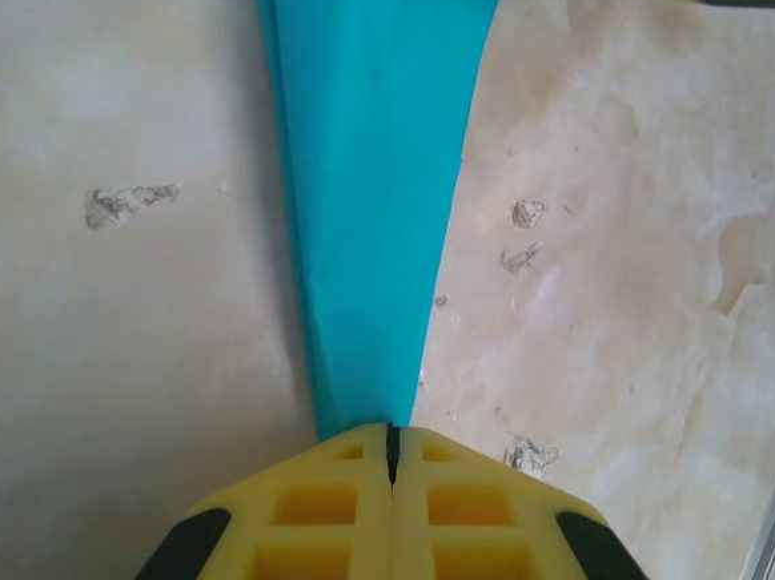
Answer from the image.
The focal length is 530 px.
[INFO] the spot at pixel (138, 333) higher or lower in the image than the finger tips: higher
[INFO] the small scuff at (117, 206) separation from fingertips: 2.4 inches
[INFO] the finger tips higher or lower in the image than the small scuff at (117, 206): lower
